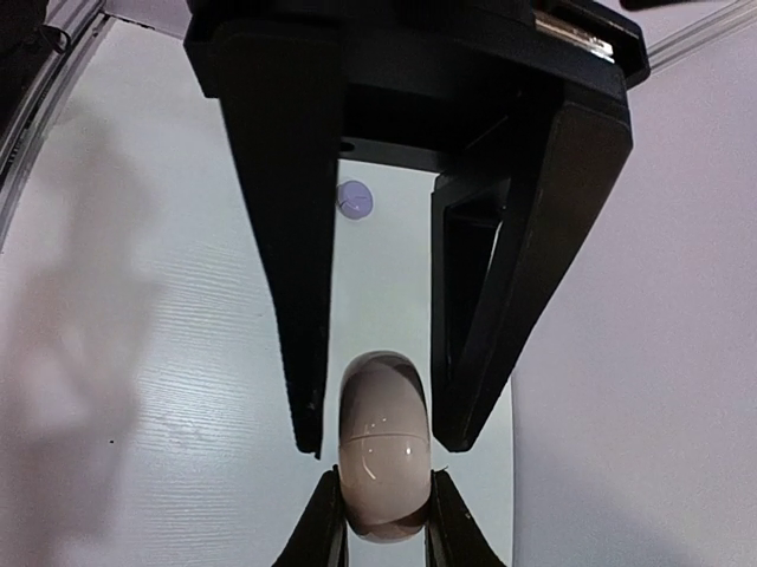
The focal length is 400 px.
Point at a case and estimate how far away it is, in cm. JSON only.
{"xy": [382, 449], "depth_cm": 7.6}
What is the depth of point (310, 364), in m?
0.070
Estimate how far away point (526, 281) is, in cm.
7.1
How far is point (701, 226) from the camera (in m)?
0.416
